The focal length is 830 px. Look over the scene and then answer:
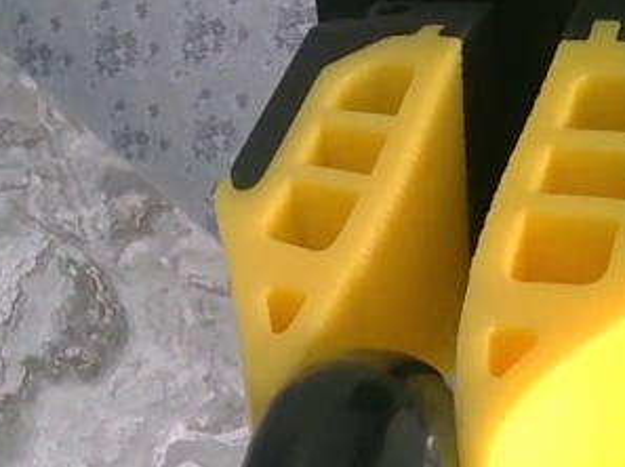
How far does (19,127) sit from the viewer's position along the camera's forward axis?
2.125 ft

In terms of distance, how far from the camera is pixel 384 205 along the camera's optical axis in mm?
105

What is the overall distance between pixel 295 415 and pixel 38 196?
22.00 inches

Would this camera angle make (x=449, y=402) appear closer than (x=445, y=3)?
Yes

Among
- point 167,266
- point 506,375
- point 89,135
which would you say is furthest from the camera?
point 89,135

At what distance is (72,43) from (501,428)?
2.471ft

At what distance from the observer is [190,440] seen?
0.525 metres

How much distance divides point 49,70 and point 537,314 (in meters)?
0.767

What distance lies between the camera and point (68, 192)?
24.69 inches

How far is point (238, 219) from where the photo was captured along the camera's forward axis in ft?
0.360

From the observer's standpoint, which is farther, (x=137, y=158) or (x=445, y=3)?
(x=137, y=158)

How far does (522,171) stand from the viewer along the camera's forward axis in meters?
0.100

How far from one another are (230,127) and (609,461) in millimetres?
683

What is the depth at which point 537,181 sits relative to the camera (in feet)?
0.325

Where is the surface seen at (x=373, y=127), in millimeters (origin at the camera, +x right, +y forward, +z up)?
(8, 114, 14)

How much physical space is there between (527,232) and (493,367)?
18mm

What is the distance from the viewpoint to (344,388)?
80 millimetres

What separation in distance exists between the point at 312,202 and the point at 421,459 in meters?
0.044

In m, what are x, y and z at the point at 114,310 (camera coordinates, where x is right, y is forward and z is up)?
(-0.134, 0.567, -0.053)

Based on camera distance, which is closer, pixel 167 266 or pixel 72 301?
pixel 72 301

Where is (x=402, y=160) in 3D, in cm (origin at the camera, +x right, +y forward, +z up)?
(1.2, 10.9, 0.9)

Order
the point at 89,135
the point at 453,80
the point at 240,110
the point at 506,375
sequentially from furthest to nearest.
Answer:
the point at 240,110, the point at 89,135, the point at 453,80, the point at 506,375

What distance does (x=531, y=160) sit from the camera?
10.1 cm
